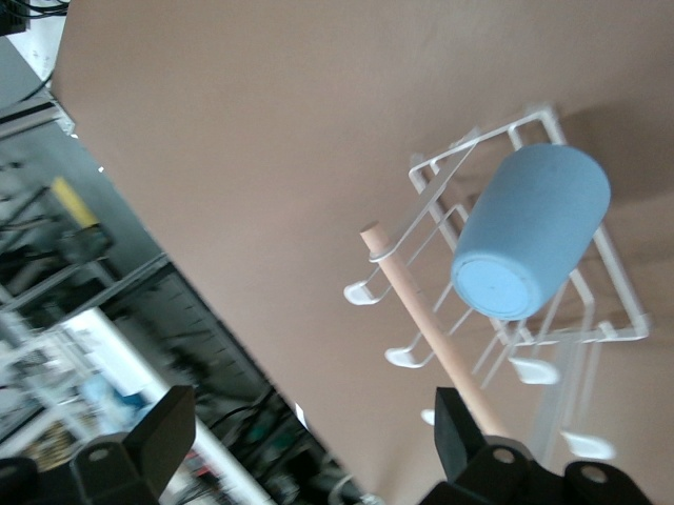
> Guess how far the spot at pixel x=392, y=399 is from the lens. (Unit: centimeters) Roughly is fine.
67 centimetres
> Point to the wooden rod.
x=421, y=316
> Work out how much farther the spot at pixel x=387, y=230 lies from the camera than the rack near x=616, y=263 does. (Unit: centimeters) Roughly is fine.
12 centimetres
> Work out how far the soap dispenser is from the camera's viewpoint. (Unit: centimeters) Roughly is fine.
Not in the image
